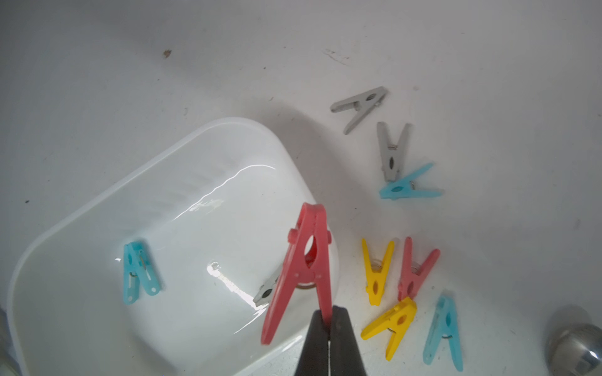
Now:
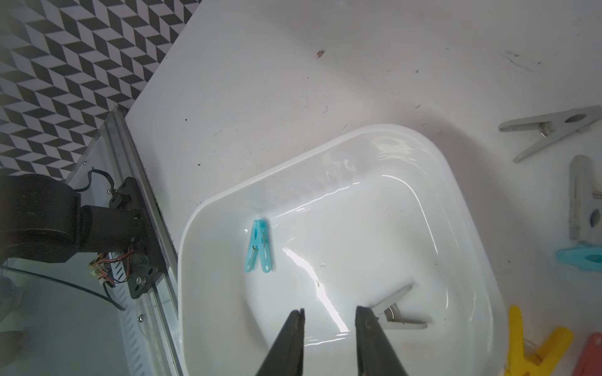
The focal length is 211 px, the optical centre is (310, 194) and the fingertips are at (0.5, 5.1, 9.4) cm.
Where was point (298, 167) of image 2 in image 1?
[156, 174]
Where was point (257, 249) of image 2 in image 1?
[136, 275]
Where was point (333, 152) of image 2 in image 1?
[191, 152]
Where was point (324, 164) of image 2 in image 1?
[186, 166]
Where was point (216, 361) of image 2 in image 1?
out of view
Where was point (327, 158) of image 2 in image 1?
[186, 158]
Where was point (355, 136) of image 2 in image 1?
[203, 132]
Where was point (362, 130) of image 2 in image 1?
[209, 125]
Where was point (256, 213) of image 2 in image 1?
[126, 236]
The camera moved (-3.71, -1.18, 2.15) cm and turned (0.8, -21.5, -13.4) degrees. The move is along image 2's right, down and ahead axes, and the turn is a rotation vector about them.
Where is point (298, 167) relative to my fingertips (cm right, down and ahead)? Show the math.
Match in image 1: (156, 174)
Lens distortion: small
Without the rotation = (156, 174) rotated by (-0.8, 21.5, 13.4) degrees = (261, 159)
Parallax in x = 261 - 298 = -37 px
Pixels from centre = 261 - 310 = -49 px
Depth = (focal length · move right - pixels from centre · move ahead) / parallax = (211 · (-3.71) - (-49) · 2.15) / (-37) = (-782.81 - (-105.35)) / (-37) = -677.46 / (-37) = 18.3 cm
Right of the camera ≈ -1.0 cm
Down from the camera ≈ -2.1 cm
From the fingertips = (right, down, depth) - fingertips = (-1.0, -2.1, 18.3) - (0.5, 5.1, 9.4) = (-1.5, -7.2, 8.9) cm
Is that point where the fingertips would close? no
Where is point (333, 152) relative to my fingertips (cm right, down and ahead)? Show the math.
Match in image 1: (191, 152)
Lens distortion: small
Without the rotation = (191, 152) rotated by (-0.8, 21.5, 13.4) degrees = (291, 145)
Parallax in x = 291 - 333 = -42 px
Pixels from centre = 291 - 310 = -19 px
Depth = (focal length · move right - pixels from centre · move ahead) / parallax = (211 · (-3.71) - (-19) · 2.15) / (-42) = (-782.81 - (-40.85)) / (-42) = -741.96 / (-42) = 17.7 cm
Right of the camera ≈ 2.0 cm
Down from the camera ≈ -3.2 cm
From the fingertips = (right, down, depth) - fingertips = (2.0, -3.2, 17.7) - (0.5, 5.1, 9.4) = (1.5, -8.3, 8.3) cm
Is that point where the fingertips would close? no
